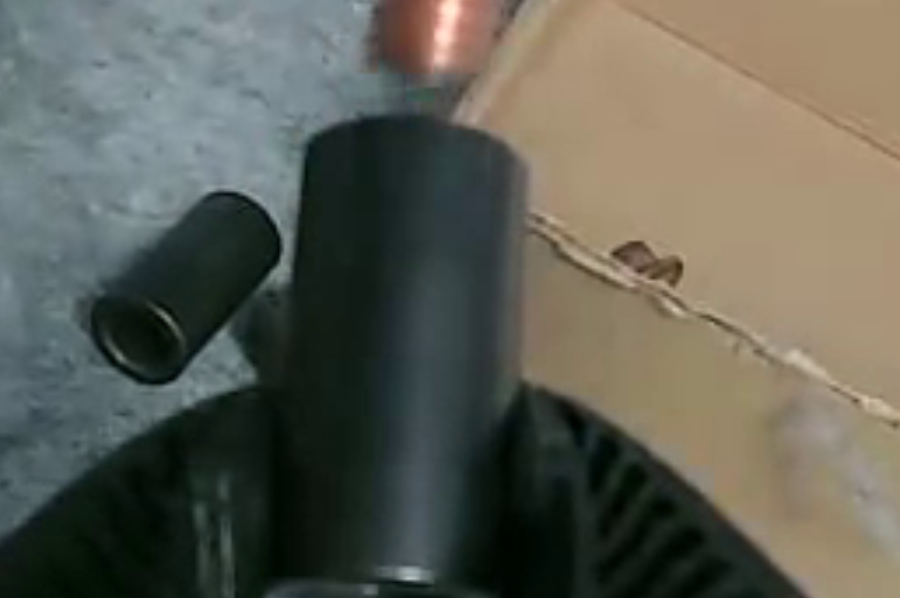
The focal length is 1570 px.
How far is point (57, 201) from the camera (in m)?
0.28
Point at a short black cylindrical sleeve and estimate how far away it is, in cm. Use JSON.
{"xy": [407, 344], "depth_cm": 12.6}
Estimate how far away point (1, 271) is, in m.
0.26
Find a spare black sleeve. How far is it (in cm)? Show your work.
Position in the image: (183, 288)
Endpoints: (112, 362), (257, 205)
Size in the image = √((257 - 112)² + (362 - 205)²) = 214 px
Real size ≈ 3.7 cm
Distance from the camera = focal length · real size / size in the image = 1570 · 3.7 / 214 = 27.1 cm
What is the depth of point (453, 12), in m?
0.12
